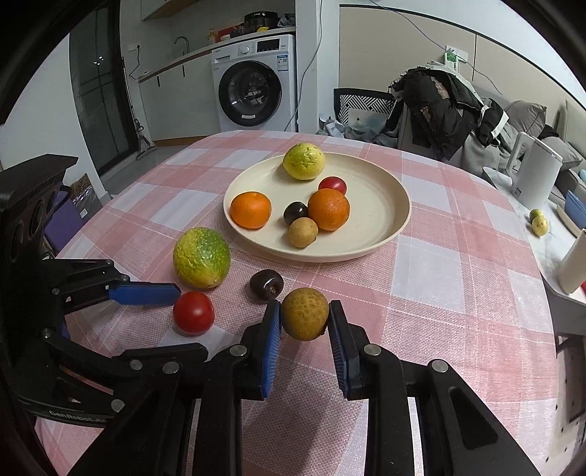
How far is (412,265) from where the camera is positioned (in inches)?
7.33

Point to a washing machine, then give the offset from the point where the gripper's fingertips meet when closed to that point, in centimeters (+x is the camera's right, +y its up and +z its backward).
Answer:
[253,92], offset (-34.6, 118.6, -113.3)

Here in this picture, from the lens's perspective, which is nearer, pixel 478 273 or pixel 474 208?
pixel 478 273

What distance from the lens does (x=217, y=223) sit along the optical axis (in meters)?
0.24

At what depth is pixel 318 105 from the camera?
1168 mm

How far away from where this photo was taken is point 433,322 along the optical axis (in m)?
0.15

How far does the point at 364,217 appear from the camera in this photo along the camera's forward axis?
0.23 metres

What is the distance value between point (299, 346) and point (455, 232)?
0.21m

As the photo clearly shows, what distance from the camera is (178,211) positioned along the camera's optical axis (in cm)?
26.1

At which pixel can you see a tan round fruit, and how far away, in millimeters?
[304, 314], 106 millimeters

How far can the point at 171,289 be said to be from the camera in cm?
15.6

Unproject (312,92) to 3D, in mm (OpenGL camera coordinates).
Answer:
(62, 964, -1090)

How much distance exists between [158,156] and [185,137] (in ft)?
1.16

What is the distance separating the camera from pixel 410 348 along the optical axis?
135 millimetres

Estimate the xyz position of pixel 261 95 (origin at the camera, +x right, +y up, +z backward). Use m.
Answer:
(-0.287, 1.133, -1.297)

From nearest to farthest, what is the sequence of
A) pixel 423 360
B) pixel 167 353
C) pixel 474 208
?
1. pixel 167 353
2. pixel 423 360
3. pixel 474 208

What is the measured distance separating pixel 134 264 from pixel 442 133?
1082 mm

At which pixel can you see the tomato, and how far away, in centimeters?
[193,312], 13.6 centimeters

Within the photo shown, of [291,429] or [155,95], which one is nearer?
[291,429]
